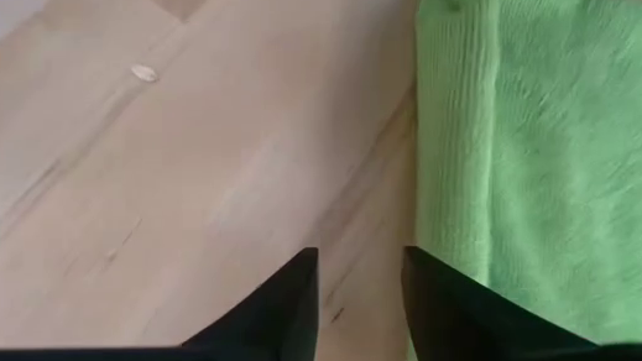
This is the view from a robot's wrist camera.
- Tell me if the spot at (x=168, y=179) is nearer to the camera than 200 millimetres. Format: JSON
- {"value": true}
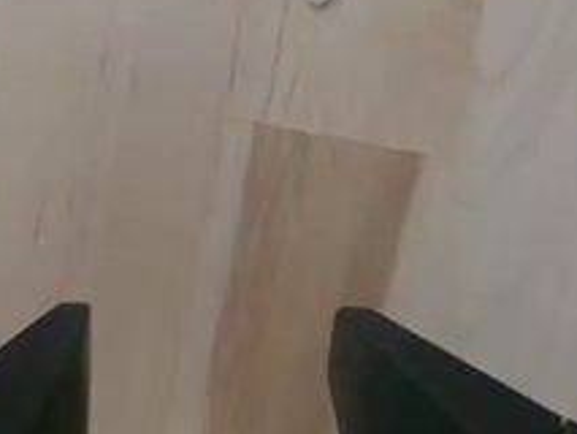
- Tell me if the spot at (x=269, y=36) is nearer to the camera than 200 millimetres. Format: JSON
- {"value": true}
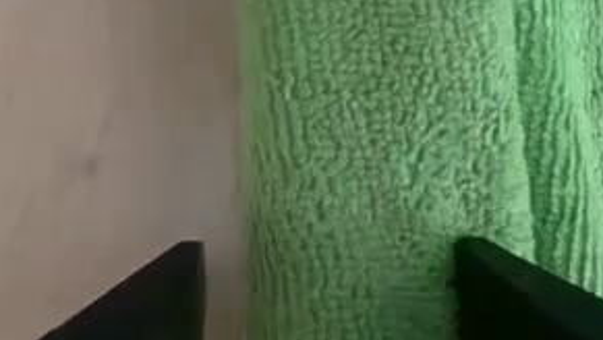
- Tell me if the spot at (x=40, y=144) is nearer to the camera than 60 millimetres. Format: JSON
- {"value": false}
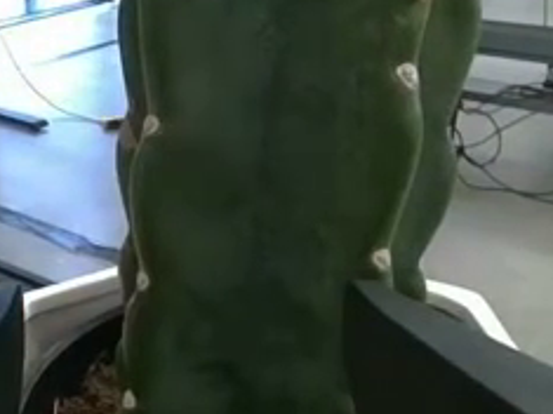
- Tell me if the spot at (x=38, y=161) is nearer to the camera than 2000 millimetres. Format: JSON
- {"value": false}
